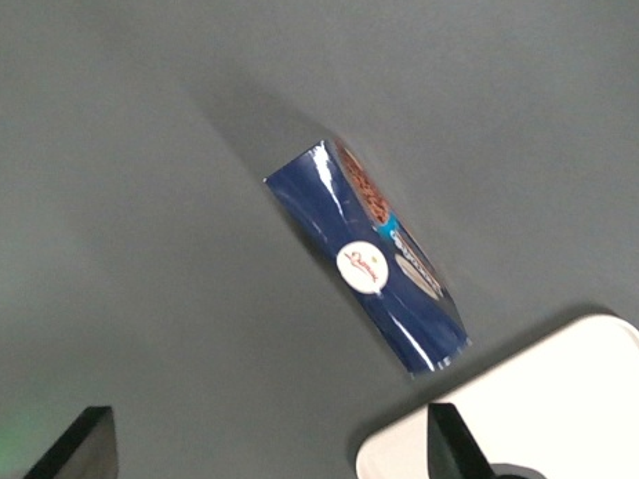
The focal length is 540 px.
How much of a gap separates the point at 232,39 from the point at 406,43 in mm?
128

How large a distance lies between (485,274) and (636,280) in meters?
0.114

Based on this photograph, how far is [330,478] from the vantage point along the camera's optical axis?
50.6cm

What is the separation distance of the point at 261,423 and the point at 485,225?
269 millimetres

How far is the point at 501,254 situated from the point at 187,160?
0.260m

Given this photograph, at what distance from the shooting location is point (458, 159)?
0.399 metres

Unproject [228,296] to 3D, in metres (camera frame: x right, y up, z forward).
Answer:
(-0.080, -0.049, 0.466)

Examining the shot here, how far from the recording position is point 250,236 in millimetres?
446

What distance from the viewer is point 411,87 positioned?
0.388 meters

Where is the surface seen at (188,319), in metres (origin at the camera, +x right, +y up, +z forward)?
(-0.117, -0.071, 0.475)

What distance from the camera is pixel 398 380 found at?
1.556ft

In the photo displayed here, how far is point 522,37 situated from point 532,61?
0.70 inches

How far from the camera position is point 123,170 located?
44.0 centimetres

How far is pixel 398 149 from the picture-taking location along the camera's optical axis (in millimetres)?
401

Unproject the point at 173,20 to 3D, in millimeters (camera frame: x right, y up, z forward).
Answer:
(-110, 165, 396)

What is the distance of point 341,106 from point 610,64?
19.0cm

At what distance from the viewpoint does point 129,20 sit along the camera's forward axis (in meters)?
0.402

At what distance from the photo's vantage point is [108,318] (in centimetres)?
48.3
